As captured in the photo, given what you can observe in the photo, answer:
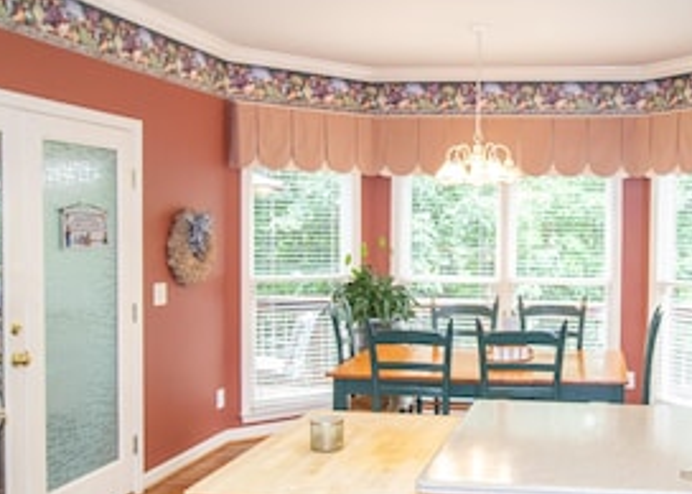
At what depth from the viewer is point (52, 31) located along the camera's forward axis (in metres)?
3.99

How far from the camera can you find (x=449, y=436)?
2258mm

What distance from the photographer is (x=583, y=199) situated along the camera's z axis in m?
5.41

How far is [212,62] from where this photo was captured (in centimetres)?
521

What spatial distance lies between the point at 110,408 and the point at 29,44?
183 centimetres

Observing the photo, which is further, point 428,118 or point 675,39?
point 428,118

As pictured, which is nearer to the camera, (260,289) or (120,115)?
(120,115)

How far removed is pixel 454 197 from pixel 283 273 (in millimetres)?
1335

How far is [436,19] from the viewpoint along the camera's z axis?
428 centimetres

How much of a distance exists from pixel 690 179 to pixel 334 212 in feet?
8.33

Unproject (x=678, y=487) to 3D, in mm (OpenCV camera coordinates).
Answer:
(763, 557, 1647)

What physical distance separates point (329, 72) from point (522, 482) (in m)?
4.26

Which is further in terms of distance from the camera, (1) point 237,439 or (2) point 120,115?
(1) point 237,439

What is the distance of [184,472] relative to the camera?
492 centimetres

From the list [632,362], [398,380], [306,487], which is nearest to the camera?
[306,487]

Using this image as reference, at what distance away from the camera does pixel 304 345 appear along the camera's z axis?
5670mm

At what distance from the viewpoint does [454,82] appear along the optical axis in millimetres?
5566

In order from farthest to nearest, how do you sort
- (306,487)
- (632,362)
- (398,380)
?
(632,362) → (398,380) → (306,487)

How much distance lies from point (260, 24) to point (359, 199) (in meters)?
1.55

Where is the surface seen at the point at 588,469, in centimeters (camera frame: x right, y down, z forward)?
(60, 55, 180)

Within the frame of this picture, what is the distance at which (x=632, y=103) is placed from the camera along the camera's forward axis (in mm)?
5135

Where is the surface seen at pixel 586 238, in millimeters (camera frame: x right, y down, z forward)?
(1754, -67, 5393)

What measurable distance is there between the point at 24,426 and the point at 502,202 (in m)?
3.30
